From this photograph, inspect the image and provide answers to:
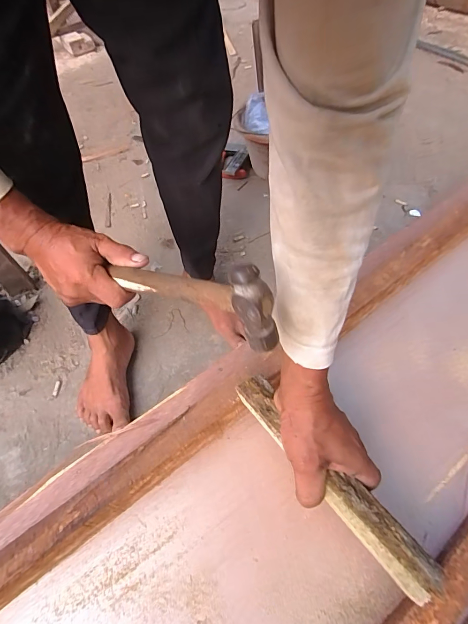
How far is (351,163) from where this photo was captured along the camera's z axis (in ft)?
0.773

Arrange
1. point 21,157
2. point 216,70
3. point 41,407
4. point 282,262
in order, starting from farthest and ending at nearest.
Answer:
point 41,407, point 216,70, point 21,157, point 282,262

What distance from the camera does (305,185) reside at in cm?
25.0

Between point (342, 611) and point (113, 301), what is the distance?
39.2 centimetres

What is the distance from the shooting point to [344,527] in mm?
395

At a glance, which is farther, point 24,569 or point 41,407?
point 41,407

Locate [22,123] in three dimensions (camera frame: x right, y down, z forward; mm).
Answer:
(-241, -216, 400)

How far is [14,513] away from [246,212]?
0.854m

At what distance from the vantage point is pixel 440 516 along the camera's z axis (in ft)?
1.296

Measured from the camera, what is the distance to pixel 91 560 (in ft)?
1.296

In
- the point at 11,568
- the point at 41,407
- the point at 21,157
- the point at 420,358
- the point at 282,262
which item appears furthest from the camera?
the point at 41,407

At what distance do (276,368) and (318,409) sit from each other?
13.3cm

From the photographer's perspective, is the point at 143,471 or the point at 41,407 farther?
the point at 41,407

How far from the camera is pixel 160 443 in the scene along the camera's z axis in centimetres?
41.5

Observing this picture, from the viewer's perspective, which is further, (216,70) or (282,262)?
(216,70)

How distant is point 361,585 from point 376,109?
0.436m

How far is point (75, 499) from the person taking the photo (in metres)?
0.385

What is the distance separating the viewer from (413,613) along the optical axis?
30.7cm

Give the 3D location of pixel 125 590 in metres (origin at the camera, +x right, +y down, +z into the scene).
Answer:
(-0.117, 0.299, 0.377)

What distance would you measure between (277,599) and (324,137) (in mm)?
433

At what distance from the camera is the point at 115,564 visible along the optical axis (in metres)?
0.391

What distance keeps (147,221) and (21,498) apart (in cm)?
75.0

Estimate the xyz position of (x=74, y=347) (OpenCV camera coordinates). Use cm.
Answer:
(-35.5, 7.9, 77.8)
